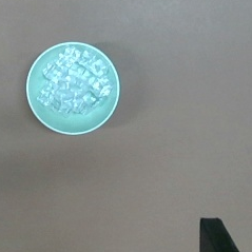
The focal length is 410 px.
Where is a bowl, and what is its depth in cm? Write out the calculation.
Location: (74, 126)
Edges: (26, 88), (120, 88)
Apparent size = 120 - 26 = 94 px
True size ≈ 13.7 cm
Distance from the camera = focal length × true size / apparent size = 410 × 13.7 / 94 = 59.8 cm
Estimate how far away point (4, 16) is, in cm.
62.9
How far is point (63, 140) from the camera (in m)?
0.647
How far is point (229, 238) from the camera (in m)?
0.128
